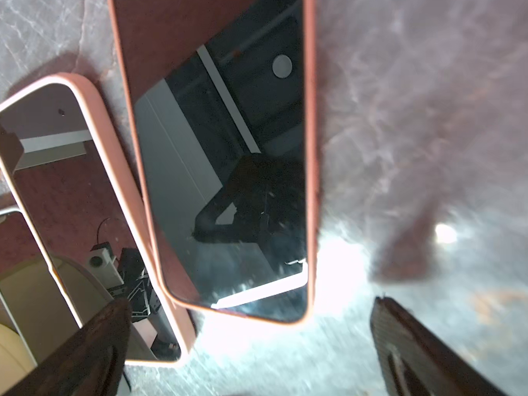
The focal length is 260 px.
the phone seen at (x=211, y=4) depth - 9.4 centimetres
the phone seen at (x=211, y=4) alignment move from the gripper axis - 1.4 centimetres to the left and 9.5 centimetres up
